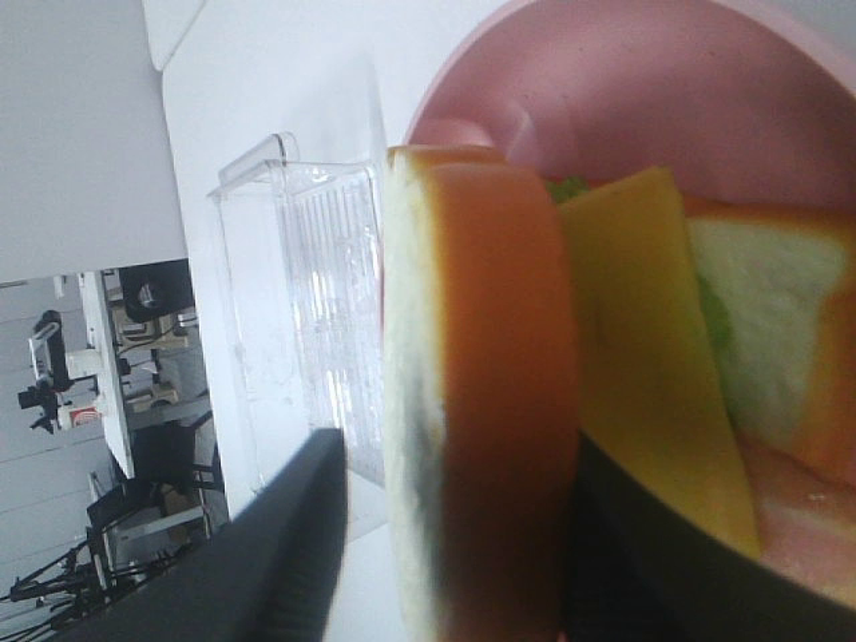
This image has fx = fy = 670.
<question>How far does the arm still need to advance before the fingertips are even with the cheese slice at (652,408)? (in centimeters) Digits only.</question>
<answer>2.4</answer>
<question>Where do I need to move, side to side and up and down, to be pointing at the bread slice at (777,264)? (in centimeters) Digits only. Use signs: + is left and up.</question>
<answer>-6.7, 3.2</answer>
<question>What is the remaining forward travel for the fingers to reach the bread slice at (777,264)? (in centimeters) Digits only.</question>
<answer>1.9</answer>
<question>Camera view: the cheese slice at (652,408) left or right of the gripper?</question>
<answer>right</answer>
